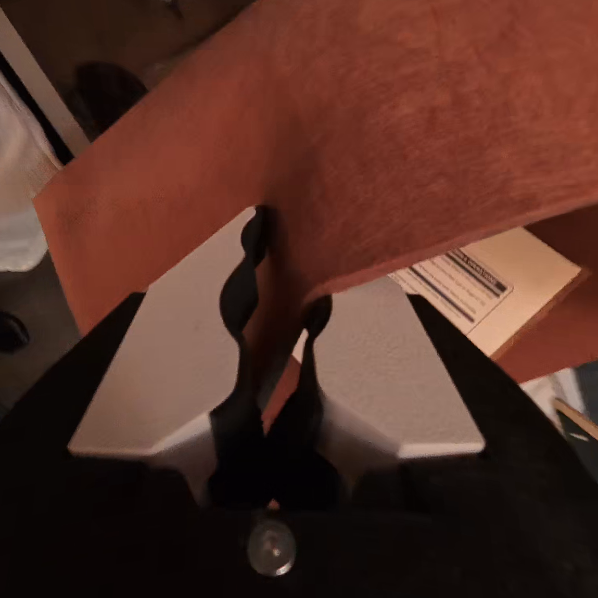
Depth of the spot at 231,116 from the viewer, in inches?
Answer:
Depth: 6.1 inches.
How far is the spot at 533,211 from where the picture was taken, in inches?
Answer:
Somewhere near 3.3 inches.
From the camera, how far is the spot at 9,431, in inches?
Answer:
Roughly 2.6 inches from the viewpoint.
I'd like to know the distance between the spot at 9,431 and the spot at 231,116. Report lengths in inches.
Answer:
Roughly 5.1 inches.
I need to know: is the spot at 107,208 nearer the camera than the spot at 224,265 is?
Answer:
No
